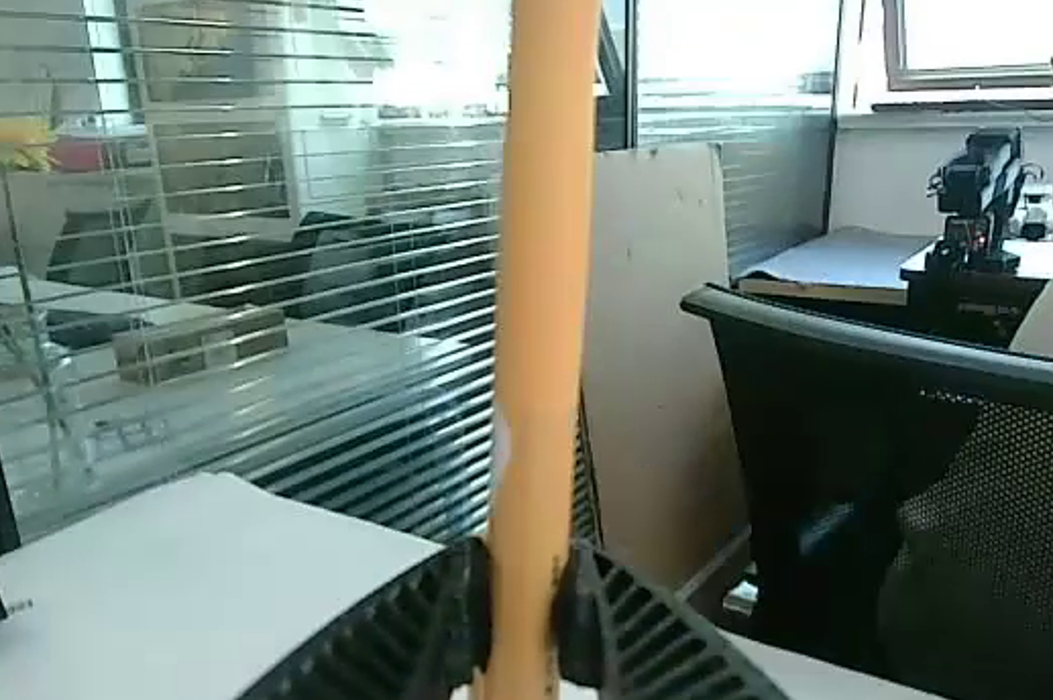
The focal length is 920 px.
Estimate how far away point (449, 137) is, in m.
1.073
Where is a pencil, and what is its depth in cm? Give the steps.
Pixel: (542, 145)
Edges: (495, 432), (574, 436)
Size in pixels = √((574 - 495)² + (436 - 432)²) = 79 px
True size ≈ 1.1 cm
Depth = focal length × true size / size in pixels = 920 × 1.1 / 79 = 12.8 cm
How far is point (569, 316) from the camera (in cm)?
12.8
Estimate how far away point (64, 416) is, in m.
0.755
